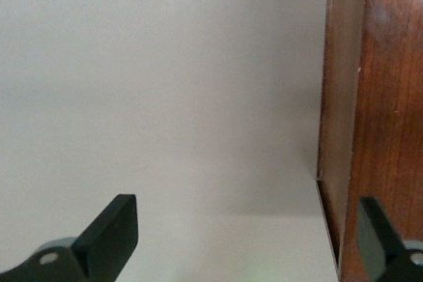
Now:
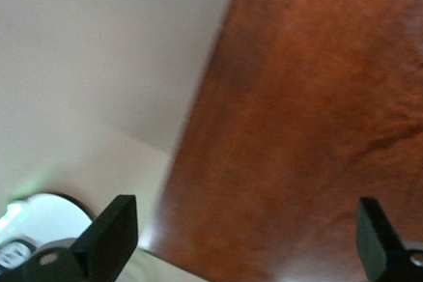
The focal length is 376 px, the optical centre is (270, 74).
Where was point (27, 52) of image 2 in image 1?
[126, 178]
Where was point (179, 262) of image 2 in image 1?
hidden
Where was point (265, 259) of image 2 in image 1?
out of view
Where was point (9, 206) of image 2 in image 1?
out of view
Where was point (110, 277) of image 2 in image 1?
on the gripper
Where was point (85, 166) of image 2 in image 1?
[207, 262]
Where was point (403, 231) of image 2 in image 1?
out of view
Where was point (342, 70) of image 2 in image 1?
out of view
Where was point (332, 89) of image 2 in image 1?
out of view
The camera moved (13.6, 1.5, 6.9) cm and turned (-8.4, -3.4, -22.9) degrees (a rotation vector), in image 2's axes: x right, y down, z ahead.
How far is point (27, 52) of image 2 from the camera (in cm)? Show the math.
Match in image 1: (126, 178)
Lens distortion: small
Without the rotation = (126, 178) rotated by (8.4, 3.4, 22.9) degrees = (136, 64)
Parallax in x = 136 - 27 = 109 px
Pixels from centre = 136 - 270 = -134 px
Depth = (focal length × move right - pixels from centre × move ahead) / parallax = (376 × 13.6 - (-134) × 6.9) / 109 = (5113.6 - (-924.6)) / 109 = 6038.2 / 109 = 55.4 cm
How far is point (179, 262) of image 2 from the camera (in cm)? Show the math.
Match in image 1: hidden, so can't triangulate
Depth ≈ 34.0 cm
